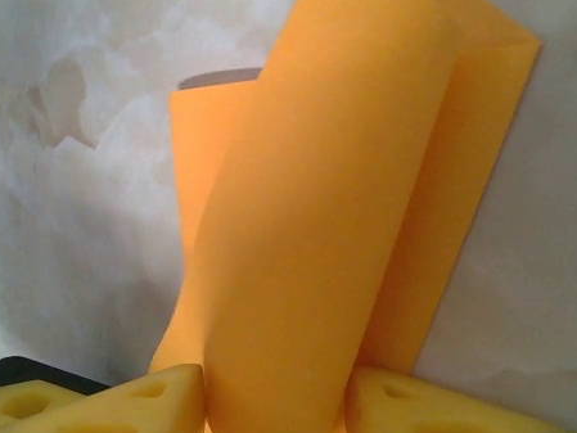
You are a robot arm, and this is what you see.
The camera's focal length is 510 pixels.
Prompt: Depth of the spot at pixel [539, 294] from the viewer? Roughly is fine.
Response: 3 inches

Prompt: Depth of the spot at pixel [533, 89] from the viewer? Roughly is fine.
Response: 3 inches

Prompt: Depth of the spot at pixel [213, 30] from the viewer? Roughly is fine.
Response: 4 inches

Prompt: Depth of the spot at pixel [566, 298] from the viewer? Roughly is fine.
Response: 3 inches

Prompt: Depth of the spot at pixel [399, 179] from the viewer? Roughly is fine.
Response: 3 inches

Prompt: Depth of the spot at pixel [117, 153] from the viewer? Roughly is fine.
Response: 5 inches

